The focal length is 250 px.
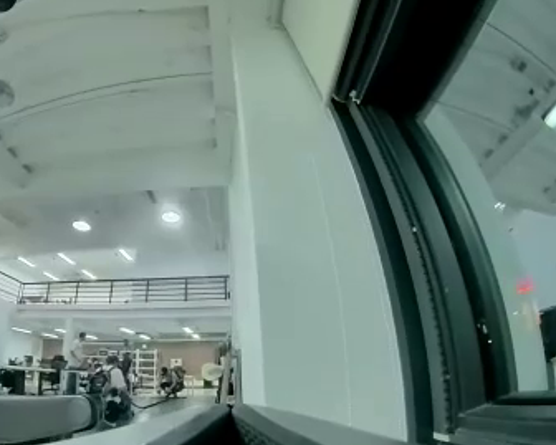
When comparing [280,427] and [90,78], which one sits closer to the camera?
[280,427]

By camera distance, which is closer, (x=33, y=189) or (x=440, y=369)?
(x=440, y=369)

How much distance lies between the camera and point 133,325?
289.9 cm

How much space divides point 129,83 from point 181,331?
2.946 meters

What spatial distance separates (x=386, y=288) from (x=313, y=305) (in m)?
0.144

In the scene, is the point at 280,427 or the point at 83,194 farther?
the point at 83,194

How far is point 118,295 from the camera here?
300.7 cm

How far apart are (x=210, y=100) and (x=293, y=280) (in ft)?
5.191

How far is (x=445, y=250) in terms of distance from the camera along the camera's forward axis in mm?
416

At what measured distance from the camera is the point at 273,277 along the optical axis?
0.415 meters

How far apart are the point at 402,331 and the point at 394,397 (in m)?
0.111

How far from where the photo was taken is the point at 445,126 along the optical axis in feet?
2.112

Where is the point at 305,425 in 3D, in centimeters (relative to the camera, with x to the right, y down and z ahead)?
(1.3, 7.2, 7.2)

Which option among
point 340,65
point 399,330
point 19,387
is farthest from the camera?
point 19,387

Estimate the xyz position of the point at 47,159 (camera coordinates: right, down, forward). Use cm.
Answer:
(-187.2, -64.7, 159.9)

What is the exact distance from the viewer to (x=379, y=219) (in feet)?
1.599

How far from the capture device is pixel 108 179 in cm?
174.6

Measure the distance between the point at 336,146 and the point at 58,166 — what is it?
2.284 m

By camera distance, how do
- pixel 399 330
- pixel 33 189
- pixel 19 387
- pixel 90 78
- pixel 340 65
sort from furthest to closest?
1. pixel 19 387
2. pixel 33 189
3. pixel 90 78
4. pixel 340 65
5. pixel 399 330

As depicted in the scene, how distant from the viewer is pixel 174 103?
5.163ft

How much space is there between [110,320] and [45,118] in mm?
2753

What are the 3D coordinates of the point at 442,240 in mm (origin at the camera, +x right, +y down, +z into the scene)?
(298, 21, 426)

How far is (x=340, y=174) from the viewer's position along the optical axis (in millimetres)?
567
